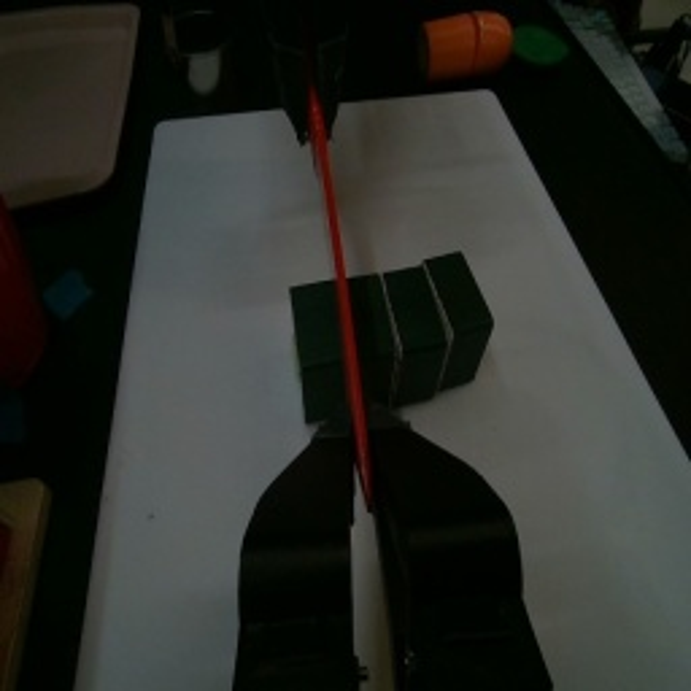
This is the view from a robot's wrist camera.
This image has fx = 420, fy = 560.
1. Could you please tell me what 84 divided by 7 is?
84 divided by 7 is 12.
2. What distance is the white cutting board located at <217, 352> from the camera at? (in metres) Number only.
0.228
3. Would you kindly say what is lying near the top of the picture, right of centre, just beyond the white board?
It is an orange, cylinder-shaped object lying on its side.
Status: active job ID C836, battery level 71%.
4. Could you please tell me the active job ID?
C836
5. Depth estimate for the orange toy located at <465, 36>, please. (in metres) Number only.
0.343
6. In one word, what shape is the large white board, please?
Rectangular
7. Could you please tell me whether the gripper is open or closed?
Closed on something thin
